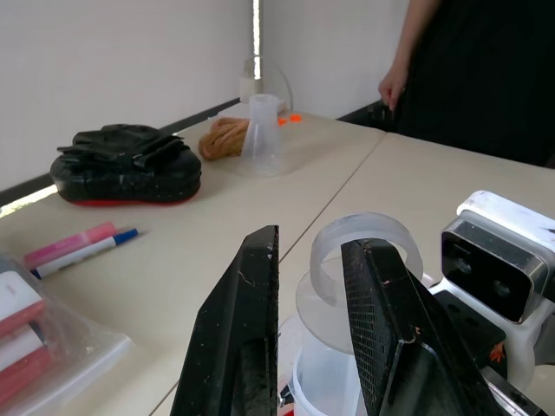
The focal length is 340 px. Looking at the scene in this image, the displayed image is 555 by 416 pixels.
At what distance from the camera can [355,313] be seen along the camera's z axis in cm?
8.5

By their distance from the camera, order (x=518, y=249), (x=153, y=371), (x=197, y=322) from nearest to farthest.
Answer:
(x=197, y=322) < (x=518, y=249) < (x=153, y=371)

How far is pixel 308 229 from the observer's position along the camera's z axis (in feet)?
1.579

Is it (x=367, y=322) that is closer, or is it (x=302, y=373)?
(x=367, y=322)

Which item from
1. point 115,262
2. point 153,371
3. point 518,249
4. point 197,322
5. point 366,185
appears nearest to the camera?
point 197,322

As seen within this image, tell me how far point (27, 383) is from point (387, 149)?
2.255ft

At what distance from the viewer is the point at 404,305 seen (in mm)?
65

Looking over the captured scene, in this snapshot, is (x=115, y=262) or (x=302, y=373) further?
(x=115, y=262)

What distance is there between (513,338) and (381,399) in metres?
0.128

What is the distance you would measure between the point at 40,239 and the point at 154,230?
0.474ft

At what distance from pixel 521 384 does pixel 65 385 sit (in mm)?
319

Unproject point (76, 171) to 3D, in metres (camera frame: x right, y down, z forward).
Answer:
(-0.290, -0.058, 0.490)

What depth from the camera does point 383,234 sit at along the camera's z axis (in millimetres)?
113

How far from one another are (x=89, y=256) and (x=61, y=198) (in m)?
0.164

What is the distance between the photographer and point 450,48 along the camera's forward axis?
31.55 inches

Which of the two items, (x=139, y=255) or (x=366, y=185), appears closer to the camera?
(x=139, y=255)

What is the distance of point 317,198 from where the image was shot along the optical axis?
0.547m

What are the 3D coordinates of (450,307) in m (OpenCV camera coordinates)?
(0.085, 0.048, 0.167)

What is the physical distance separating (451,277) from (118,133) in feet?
1.783

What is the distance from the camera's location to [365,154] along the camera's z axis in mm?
695

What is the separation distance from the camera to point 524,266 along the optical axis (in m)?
0.128

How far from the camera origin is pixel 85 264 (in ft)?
1.340

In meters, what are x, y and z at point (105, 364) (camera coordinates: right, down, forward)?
(-0.151, 0.136, 0.297)
